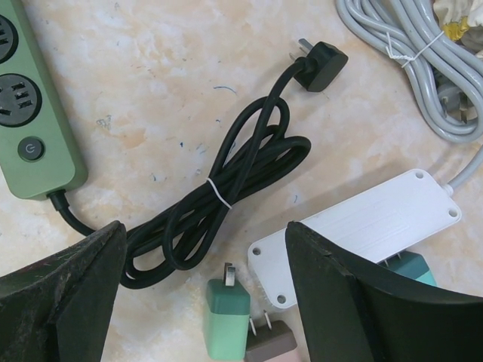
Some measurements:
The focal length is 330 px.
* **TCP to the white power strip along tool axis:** 0.06 m.
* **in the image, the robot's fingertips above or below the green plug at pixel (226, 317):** Above.
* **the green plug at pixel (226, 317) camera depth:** 0.22 m.
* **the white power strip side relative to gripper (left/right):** Right.
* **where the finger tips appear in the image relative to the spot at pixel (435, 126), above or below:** Below.
